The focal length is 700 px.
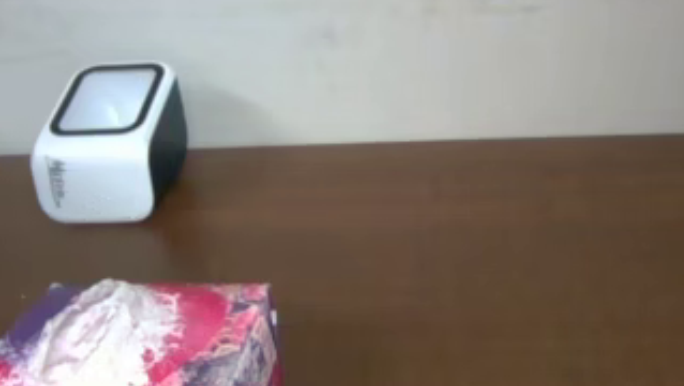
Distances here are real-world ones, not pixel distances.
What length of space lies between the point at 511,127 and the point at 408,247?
20.4 cm

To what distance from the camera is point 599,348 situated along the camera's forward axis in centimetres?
35.7

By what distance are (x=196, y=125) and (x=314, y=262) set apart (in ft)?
0.808

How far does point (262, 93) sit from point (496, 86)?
20.6 cm

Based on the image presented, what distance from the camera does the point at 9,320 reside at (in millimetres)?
440

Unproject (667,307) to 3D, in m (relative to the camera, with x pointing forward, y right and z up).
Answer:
(0.382, 0.188, -0.066)

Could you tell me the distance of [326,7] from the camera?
0.589 meters

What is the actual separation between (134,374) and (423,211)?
0.274 metres

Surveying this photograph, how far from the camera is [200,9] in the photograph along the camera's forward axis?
1.981 feet

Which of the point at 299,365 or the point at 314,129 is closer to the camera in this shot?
the point at 299,365

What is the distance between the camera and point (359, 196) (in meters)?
0.543

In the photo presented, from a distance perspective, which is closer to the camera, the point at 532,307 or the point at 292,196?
the point at 532,307

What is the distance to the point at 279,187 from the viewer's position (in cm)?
57.2

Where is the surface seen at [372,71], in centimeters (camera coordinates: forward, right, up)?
(60.9, 2.8, 10.5)

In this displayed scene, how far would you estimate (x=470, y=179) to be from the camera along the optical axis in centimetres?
55.1

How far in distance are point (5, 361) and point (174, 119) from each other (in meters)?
0.320

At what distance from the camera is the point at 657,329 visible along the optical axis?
366 millimetres

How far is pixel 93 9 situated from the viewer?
24.28 inches

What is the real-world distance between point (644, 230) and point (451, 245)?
0.133 metres

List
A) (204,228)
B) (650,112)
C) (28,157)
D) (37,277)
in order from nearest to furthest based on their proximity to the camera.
(37,277), (204,228), (650,112), (28,157)

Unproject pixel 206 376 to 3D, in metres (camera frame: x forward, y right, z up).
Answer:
(0.286, -0.054, -0.075)

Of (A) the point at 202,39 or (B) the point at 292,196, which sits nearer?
(B) the point at 292,196

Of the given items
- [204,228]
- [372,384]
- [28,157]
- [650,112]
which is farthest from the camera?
[28,157]
